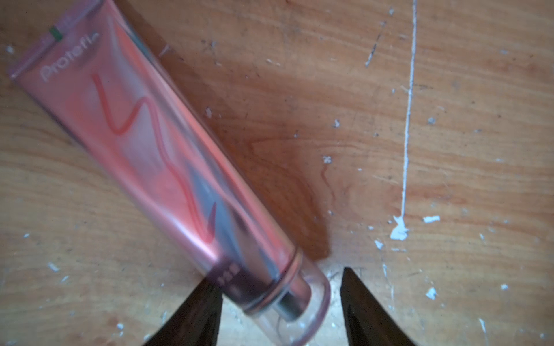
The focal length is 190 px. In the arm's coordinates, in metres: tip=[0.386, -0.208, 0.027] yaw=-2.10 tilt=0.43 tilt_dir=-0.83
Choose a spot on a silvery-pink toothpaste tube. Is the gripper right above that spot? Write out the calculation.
Silvery-pink toothpaste tube: at (252, 262)
Going straight down, the gripper lands at: (278, 278)
Offset right in the image: about -0.012 m
Offset up in the image: about 0.016 m
Image right, in the arm's axes = (cos(yaw), sin(yaw)) = (cos(-2.10), sin(-2.10)) = (-0.505, -0.863)
Image up, in the arm's axes = (-sin(yaw), cos(yaw)) = (0.863, -0.505)
Move = offset right * image right + offset up * image up = -0.012 * (-0.505, -0.863) + 0.016 * (0.863, -0.505) = (0.020, 0.002) m
Goal = tip + move = (0.386, -0.208) + (0.020, 0.002) = (0.406, -0.206) m
Distance to move = sqrt(0.020^2 + 0.002^2) = 0.02010 m
Lined up (within 0.02 m)? 0.02010 >= 0.02, so no
